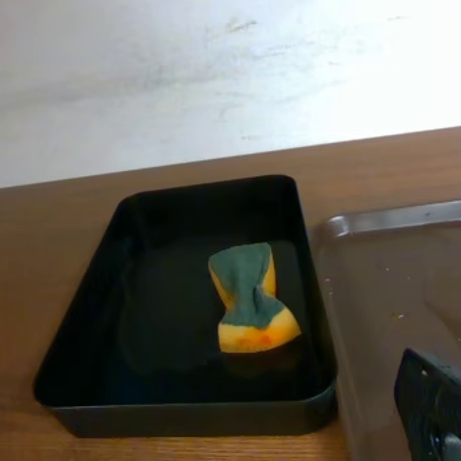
The sponge is on the left or the right of the end effector? -> Right
The tray at 139,378 is on the left or the right of the end effector? -> Left
Am I supposed to move up or down in my camera frame to point at the tray at 139,378? -> Down
gripper pushed 40 centimetres where it points... still short of the sponge? -> No
